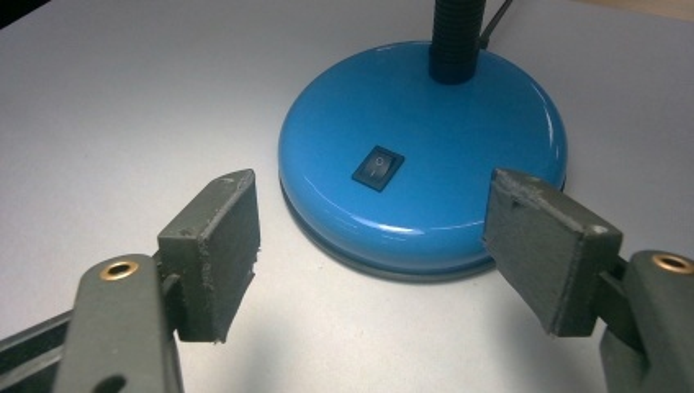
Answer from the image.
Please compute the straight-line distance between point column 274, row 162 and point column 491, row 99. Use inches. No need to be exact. 5
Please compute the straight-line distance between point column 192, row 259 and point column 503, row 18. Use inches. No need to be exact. 10
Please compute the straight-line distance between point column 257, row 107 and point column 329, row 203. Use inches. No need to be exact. 4
